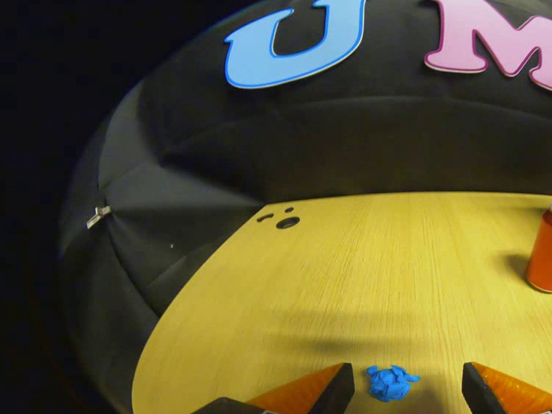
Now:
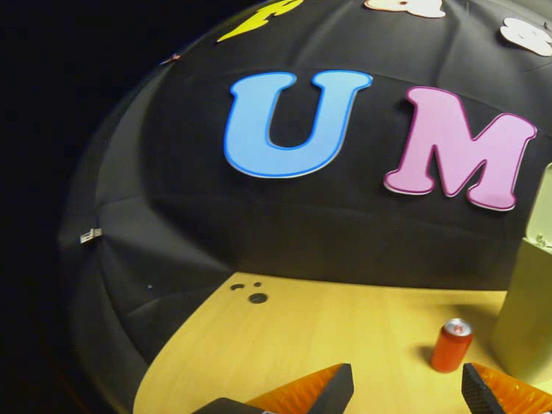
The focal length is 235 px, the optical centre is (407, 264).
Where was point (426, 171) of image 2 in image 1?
[473, 50]
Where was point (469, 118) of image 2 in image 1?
[504, 14]
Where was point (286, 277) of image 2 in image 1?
[323, 197]
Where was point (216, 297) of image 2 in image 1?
[239, 233]
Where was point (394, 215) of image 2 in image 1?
[444, 96]
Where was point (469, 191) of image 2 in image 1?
[531, 72]
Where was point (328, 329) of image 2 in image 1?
[376, 244]
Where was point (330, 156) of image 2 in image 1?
[352, 46]
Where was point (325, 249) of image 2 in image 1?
[365, 150]
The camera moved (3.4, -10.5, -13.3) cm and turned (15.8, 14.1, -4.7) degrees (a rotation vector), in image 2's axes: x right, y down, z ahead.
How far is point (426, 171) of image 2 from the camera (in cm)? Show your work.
Match in image 1: (473, 50)
Lens distortion: too large to triangulate
Depth: about 50.8 cm
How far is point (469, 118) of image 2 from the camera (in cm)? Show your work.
Match in image 1: (504, 14)
Lens distortion: too large to triangulate
Depth: about 44.8 cm
